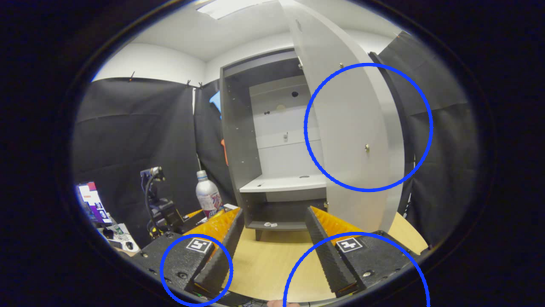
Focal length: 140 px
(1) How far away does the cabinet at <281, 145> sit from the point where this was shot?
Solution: 658 millimeters.
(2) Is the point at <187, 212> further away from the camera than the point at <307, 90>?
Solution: Yes.
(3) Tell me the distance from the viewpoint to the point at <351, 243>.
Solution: 61 millimeters.
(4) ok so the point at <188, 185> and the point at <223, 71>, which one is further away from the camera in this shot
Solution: The point at <188, 185>.
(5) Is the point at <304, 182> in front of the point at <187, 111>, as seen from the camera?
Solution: Yes.
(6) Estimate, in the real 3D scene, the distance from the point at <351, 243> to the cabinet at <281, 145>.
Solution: 611 millimeters.
